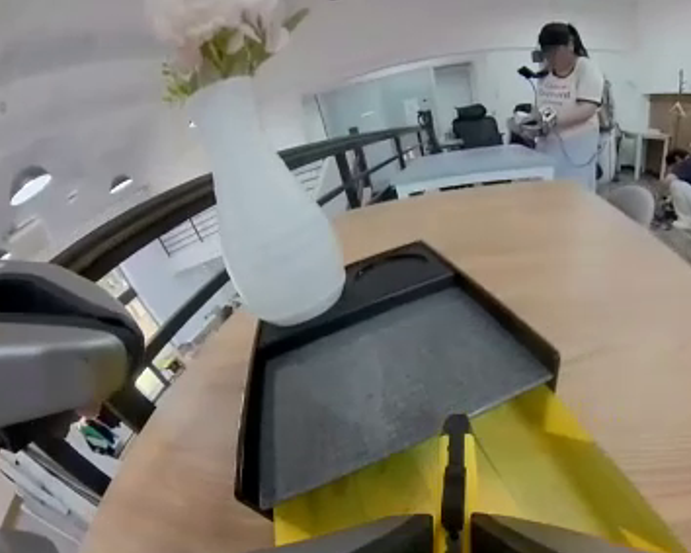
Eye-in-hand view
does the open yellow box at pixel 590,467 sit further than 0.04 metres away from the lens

Yes

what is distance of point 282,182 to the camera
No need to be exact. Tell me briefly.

0.26 metres, roughly.

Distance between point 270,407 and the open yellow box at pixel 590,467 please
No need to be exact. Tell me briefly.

Best guess: 0.23 metres.

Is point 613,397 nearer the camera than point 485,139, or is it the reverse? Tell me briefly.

That would be point 613,397.

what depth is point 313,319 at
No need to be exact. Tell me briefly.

It's roughly 0.28 metres from the lens.

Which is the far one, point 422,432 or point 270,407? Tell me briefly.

Point 270,407, by depth.

